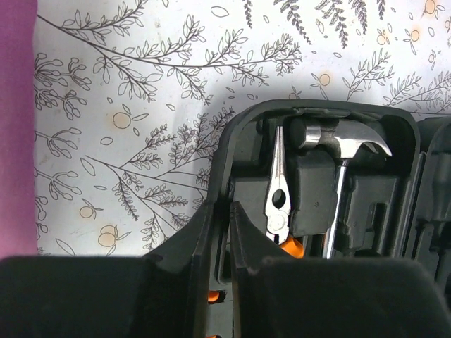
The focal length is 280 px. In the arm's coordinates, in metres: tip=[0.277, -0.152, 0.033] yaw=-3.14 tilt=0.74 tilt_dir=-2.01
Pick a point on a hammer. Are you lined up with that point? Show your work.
Hammer: at (342, 136)
Where the gripper would land, going straight down: (205, 192)
Offset right in the image ≈ 0.081 m
Offset up in the image ≈ 0.035 m
Image right, in the arm's axes = (cos(yaw), sin(yaw)) = (cos(-3.14), sin(-3.14)) = (-1.000, -0.002)
Image up, in the arm's axes = (-sin(yaw), cos(yaw)) = (0.002, -1.000)
Move = offset right × image right + offset up × image up = 0.081 × (-1.000, -0.002) + 0.035 × (0.002, -1.000) = (-0.081, -0.035) m
Goal = tip + move = (0.277, -0.152) + (-0.081, -0.035) = (0.196, -0.187) m
Length of the move = √((-0.081)² + (-0.035)²) = 0.088 m
Lined up (within 0.02 m)? 0.088 ≥ 0.02, so no
